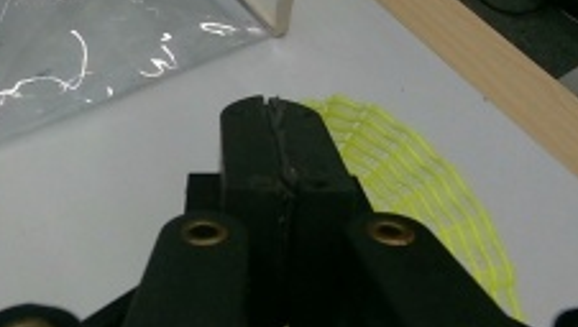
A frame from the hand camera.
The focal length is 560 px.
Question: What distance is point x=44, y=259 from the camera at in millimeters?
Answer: It's about 255 mm away.

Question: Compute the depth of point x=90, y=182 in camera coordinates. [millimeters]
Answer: The depth is 282 mm.

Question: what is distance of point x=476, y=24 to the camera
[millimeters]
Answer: Point x=476, y=24 sits about 471 mm away.

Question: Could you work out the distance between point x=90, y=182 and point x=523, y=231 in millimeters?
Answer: Roughly 241 mm.

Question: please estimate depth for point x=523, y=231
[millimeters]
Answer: 336 mm, roughly.

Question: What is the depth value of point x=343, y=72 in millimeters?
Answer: Roughly 372 mm from the viewpoint.

